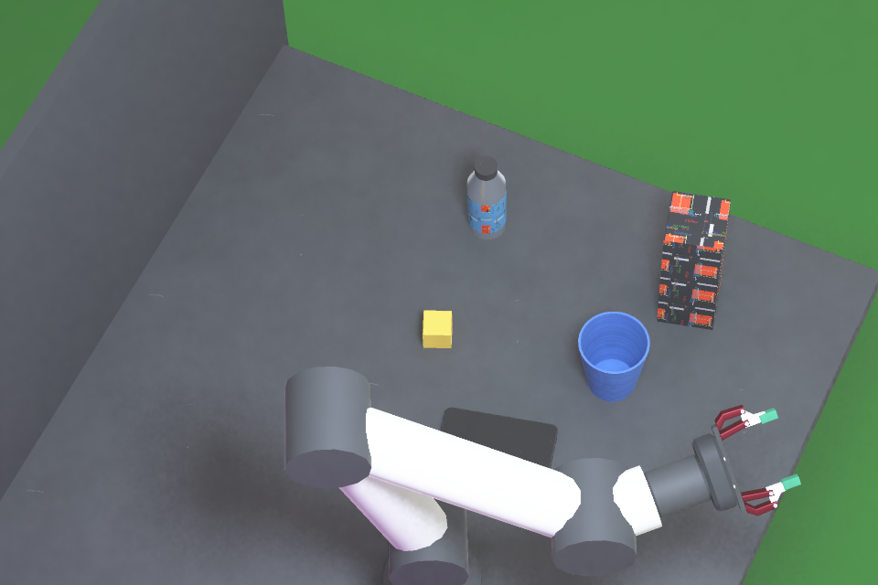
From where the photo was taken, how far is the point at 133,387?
346.5 cm

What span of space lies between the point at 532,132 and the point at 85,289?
4.838 ft

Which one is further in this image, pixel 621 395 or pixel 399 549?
pixel 621 395

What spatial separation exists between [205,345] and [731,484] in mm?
823

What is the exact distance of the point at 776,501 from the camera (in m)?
3.008

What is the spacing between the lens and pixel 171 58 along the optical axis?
132.58 inches

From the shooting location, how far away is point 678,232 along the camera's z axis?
3322mm

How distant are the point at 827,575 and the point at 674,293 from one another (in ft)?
3.266

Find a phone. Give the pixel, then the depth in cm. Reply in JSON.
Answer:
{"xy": [504, 434], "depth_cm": 340.5}

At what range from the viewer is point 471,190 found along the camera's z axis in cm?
348.2

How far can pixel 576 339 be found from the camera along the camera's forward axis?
11.423ft

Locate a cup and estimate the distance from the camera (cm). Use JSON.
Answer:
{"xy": [613, 354], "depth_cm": 345.2}

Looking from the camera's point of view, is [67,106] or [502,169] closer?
[67,106]

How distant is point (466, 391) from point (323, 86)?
1.705 ft

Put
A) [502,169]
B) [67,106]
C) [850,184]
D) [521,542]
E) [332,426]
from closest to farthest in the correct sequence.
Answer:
[332,426] → [67,106] → [521,542] → [502,169] → [850,184]

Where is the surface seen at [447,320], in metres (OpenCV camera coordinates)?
(0.011, 0.036, 3.460)

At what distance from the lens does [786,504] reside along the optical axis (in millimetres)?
4320

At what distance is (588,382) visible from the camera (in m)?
3.424

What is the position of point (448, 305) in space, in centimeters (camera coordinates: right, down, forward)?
(1.3, 1.7, 351.3)
